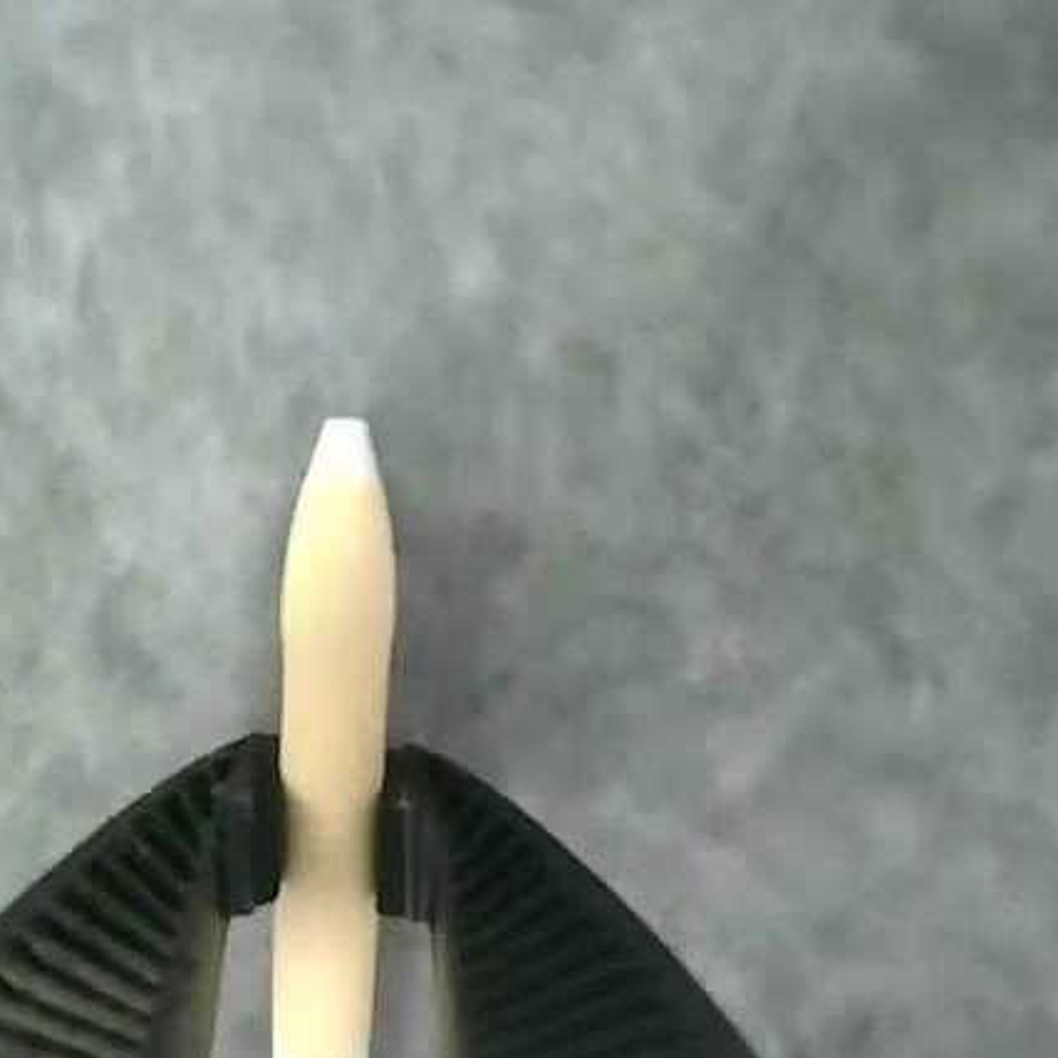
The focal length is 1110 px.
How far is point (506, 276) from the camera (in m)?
0.114
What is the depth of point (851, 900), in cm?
13.1
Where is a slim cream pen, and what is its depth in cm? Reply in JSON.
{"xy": [338, 595], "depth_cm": 11.3}
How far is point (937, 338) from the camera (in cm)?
11.6
